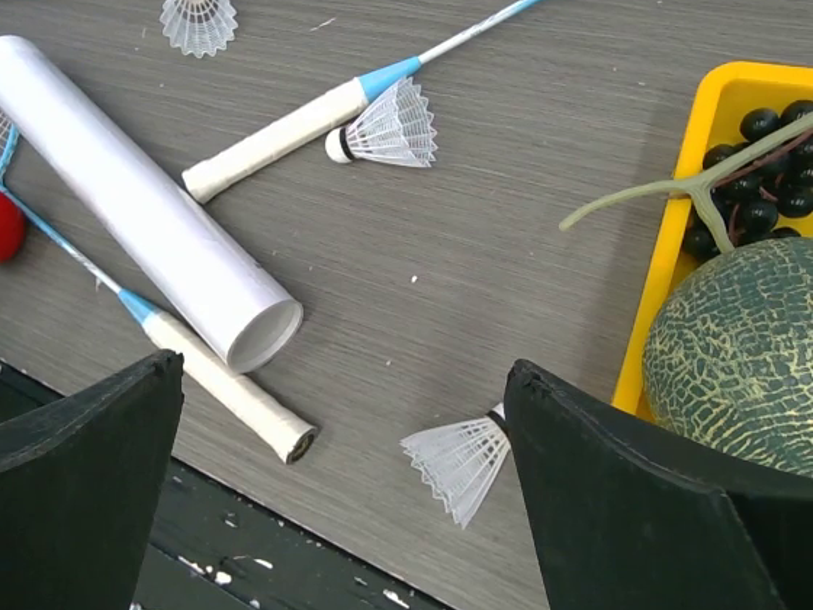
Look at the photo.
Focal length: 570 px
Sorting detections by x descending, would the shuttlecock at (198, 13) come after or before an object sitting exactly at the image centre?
After.
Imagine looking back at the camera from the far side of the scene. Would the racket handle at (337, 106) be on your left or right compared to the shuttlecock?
Left.
